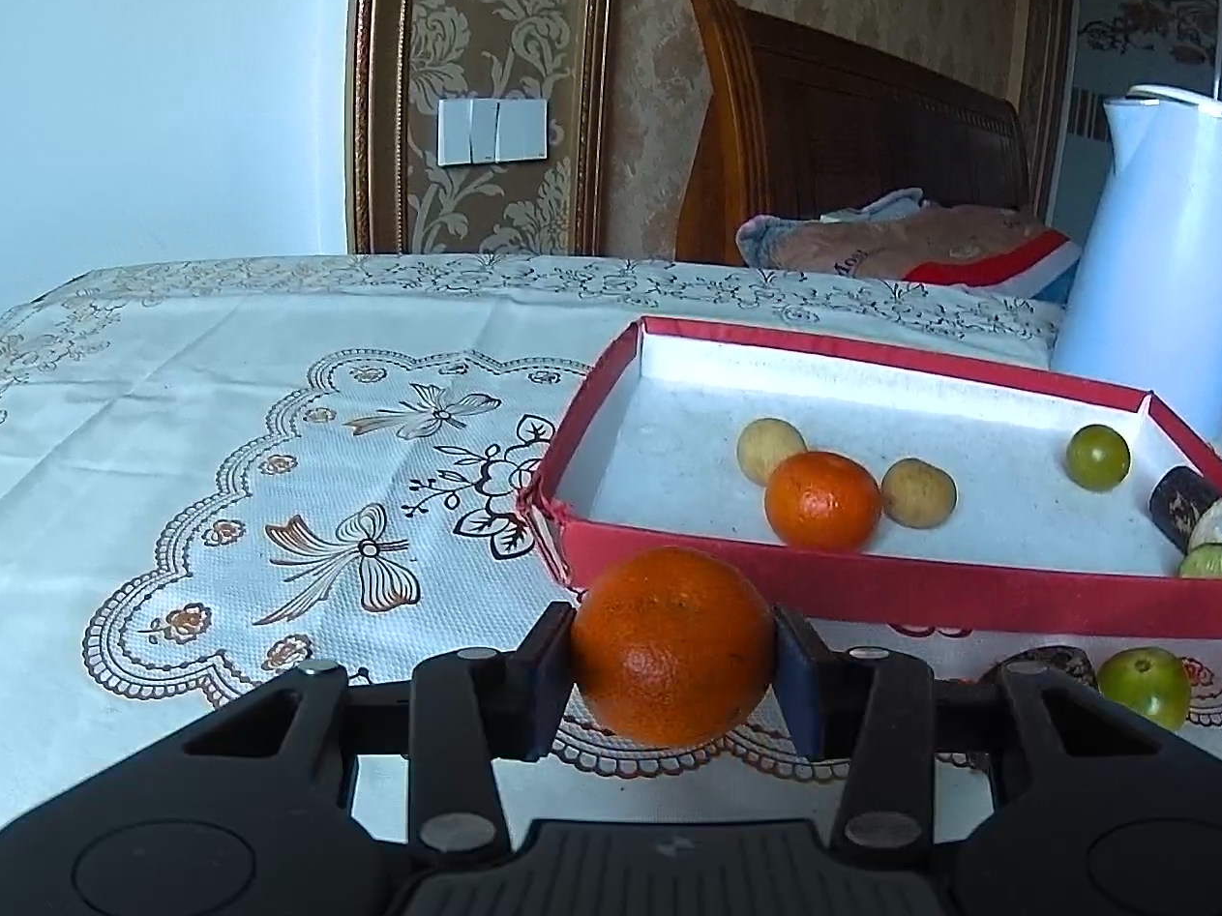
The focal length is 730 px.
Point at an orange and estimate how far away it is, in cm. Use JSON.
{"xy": [670, 633], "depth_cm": 12.9}
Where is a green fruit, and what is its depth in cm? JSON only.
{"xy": [1149, 681], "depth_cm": 17.2}
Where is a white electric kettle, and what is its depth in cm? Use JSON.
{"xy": [1165, 310], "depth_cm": 39.7}
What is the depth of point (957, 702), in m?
0.093
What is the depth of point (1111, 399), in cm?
38.1
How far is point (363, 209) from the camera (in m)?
0.819
